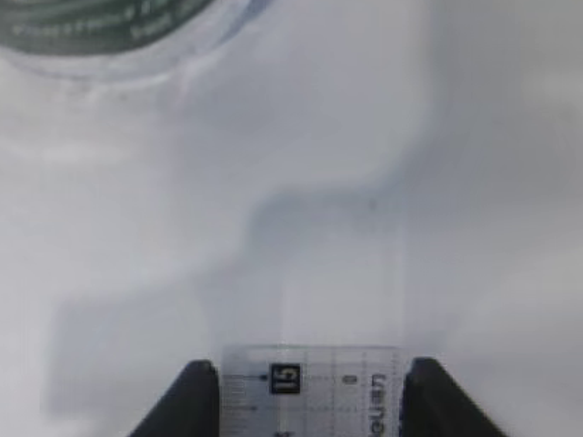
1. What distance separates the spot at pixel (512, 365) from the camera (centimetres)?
13.5 centimetres.
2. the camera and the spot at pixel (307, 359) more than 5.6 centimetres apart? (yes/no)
Yes.
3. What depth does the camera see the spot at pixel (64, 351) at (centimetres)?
13.3 centimetres.
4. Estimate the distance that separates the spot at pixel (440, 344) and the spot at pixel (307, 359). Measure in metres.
0.026 metres.
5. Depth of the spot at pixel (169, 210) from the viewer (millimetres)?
134 millimetres.
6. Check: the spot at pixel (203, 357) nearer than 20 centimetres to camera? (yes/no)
Yes.
